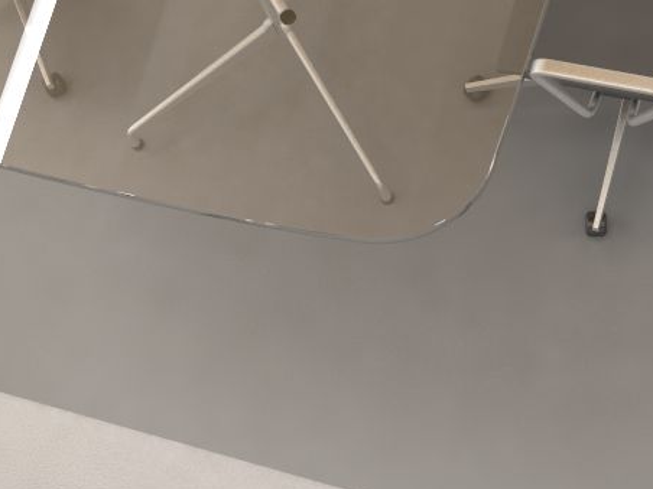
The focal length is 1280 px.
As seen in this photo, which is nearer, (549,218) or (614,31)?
(614,31)

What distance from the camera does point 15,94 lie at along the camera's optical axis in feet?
8.03

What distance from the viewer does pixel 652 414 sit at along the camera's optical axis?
274 cm

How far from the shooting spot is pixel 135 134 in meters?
2.37

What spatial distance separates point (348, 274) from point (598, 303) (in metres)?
0.57

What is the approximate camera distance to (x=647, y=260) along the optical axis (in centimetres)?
283

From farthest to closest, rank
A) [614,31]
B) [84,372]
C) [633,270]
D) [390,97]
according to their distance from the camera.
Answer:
[84,372] > [633,270] > [614,31] > [390,97]

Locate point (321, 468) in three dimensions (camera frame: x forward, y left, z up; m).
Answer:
(2.85, 0.01, -0.50)

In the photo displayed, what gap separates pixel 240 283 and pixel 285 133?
0.78 metres

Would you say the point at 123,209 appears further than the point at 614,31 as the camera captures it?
Yes

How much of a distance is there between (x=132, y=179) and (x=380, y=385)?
837 millimetres

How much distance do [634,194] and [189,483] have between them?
1201 millimetres

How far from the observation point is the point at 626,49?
2.53 metres

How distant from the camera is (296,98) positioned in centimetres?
232

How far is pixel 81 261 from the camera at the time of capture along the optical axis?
3119 mm

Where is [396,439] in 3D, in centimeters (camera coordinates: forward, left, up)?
(284, -16, -43)

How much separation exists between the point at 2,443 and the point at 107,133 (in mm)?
1014

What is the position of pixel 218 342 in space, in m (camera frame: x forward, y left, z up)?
(2.99, 0.25, -0.23)

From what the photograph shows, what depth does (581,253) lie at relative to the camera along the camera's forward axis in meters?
2.87

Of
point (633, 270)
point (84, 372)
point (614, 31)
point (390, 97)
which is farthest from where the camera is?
point (84, 372)

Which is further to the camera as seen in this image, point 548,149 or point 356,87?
point 548,149

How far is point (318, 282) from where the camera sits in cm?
298

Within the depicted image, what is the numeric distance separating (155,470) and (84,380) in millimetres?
286
